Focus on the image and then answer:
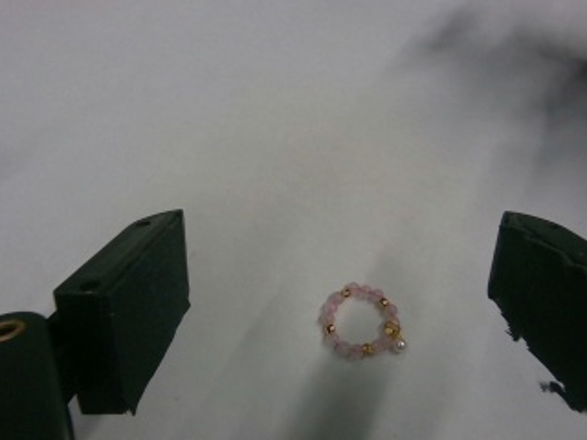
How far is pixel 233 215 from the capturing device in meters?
0.158

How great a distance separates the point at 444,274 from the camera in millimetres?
155

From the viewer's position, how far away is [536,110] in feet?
0.725

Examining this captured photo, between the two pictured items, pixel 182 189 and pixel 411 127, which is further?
pixel 411 127

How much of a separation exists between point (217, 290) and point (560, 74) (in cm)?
24.9

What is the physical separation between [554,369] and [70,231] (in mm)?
151

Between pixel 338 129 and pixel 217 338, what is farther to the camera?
pixel 338 129

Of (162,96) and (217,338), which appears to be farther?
(162,96)

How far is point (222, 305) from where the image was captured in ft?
0.450

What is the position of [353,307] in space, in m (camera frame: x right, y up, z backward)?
(0.021, -0.031, -0.142)

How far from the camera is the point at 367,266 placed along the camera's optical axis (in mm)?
152

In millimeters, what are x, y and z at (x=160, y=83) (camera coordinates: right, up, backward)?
(-65, 67, -196)

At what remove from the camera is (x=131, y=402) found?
0.072m

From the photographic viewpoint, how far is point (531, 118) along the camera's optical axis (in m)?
0.216

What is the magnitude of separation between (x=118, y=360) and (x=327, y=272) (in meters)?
0.091

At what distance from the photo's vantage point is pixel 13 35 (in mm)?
203

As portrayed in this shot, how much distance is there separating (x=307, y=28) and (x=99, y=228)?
0.169 meters
